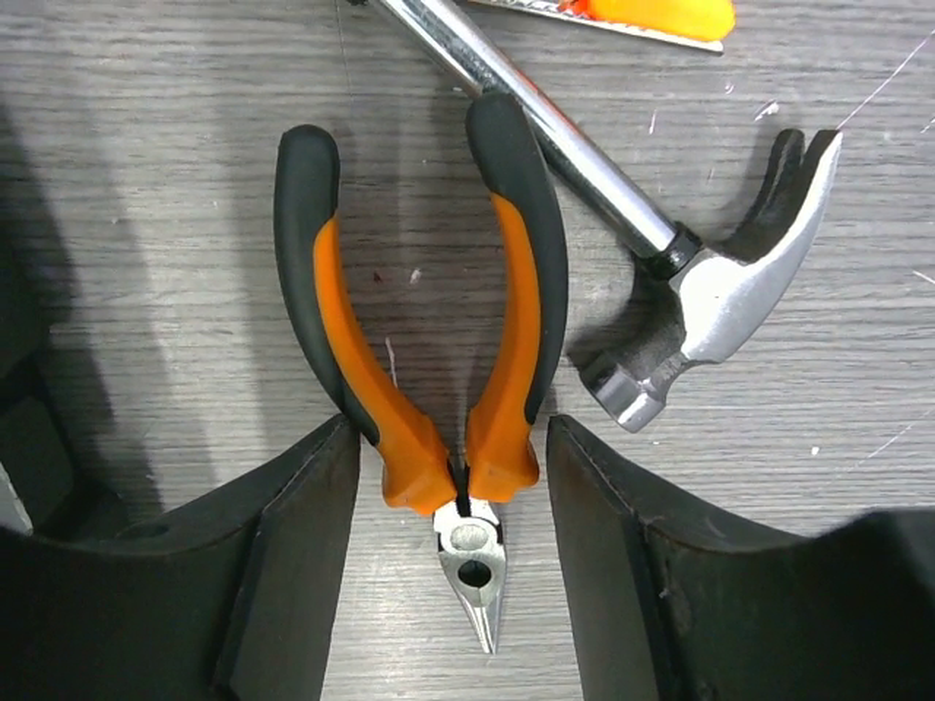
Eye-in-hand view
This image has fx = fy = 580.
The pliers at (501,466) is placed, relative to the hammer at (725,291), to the left in this shot.
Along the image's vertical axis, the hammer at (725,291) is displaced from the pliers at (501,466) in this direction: up.
